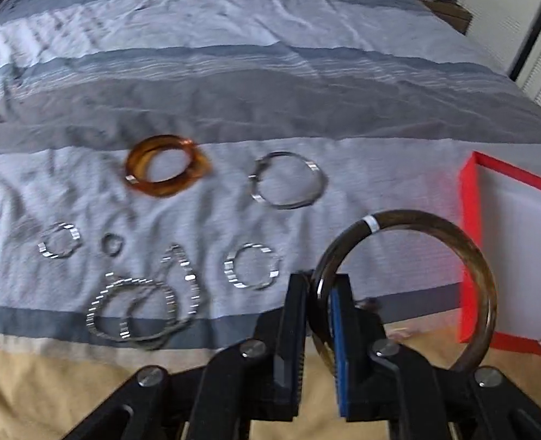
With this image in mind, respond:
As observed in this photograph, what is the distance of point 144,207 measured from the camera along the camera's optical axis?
29.0cm

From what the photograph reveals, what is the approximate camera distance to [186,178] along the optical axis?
1.027 feet

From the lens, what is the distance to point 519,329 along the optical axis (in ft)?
0.771

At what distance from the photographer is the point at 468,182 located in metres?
0.297

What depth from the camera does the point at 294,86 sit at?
41.9cm

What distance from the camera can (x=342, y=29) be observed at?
58.1 cm

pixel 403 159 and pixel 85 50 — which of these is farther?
pixel 85 50

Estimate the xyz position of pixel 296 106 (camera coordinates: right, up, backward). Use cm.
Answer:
(3.0, 13.8, -39.2)

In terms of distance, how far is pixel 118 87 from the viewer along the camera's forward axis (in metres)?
0.396

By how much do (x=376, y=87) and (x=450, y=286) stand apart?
1.018 ft

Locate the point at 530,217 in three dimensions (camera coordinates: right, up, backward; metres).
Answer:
(0.307, -0.003, -0.309)

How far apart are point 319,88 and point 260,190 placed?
198 mm

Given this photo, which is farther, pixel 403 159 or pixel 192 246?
pixel 403 159

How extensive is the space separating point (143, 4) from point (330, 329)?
793 millimetres

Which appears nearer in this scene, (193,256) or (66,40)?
(193,256)

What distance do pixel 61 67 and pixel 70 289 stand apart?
1.332ft

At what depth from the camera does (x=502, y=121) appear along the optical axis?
437mm
